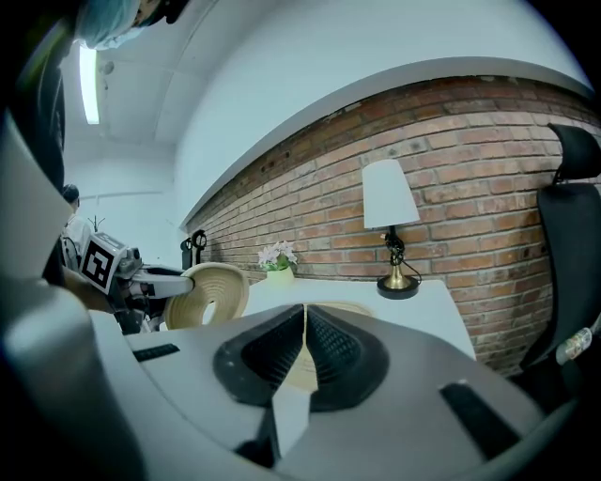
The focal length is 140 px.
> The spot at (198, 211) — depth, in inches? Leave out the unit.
64.4
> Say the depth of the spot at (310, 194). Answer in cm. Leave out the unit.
63.0
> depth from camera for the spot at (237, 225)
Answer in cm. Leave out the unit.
104.7
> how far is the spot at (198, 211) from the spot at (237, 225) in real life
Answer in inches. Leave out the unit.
42.8
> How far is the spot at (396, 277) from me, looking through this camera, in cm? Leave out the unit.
37.8
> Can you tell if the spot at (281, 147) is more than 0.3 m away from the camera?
yes
